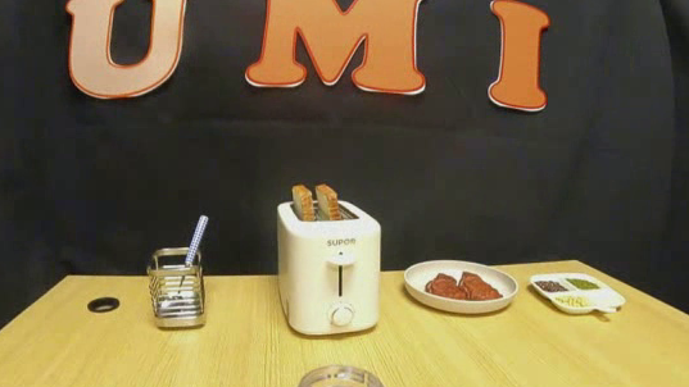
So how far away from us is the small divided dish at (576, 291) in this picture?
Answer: 624 mm
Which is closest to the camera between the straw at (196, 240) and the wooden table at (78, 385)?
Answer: The wooden table
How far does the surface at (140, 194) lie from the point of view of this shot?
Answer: 723 mm
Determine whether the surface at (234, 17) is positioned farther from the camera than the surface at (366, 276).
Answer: Yes
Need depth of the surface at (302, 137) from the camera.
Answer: 765 mm
